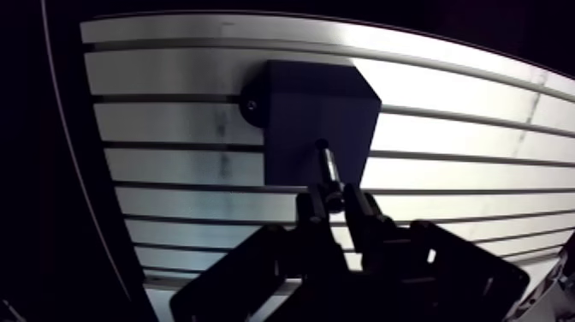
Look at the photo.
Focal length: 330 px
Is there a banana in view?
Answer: No, there isn't.
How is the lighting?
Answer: The slatted surface is brightly lit, especially on the right, while the surroundings and gripper are very dark.
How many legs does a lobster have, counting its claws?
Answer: Ten legs
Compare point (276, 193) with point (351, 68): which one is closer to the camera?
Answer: Going with point (351, 68).
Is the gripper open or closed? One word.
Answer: Closed
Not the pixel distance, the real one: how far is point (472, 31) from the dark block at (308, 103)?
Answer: approx 19 centimeters
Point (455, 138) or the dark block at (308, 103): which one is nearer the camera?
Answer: The dark block at (308, 103) is nearer the lens.
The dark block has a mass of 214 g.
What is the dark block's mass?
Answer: 214 g
